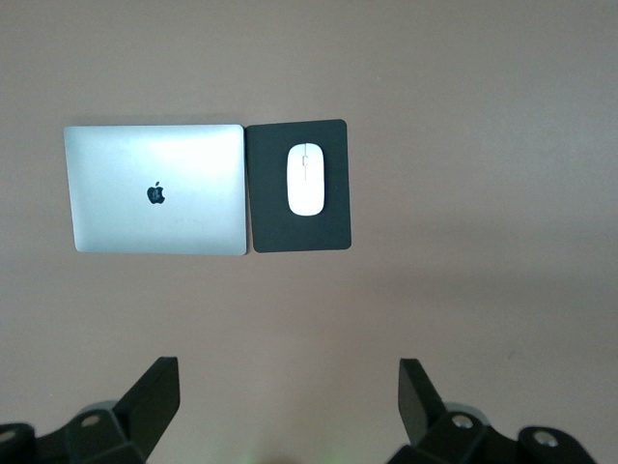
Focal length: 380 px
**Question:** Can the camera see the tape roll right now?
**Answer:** no

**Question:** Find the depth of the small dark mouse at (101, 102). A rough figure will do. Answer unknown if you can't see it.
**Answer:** unknown

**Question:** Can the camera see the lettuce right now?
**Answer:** no

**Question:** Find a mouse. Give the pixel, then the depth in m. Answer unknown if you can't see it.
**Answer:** (306, 179), 0.59 meters

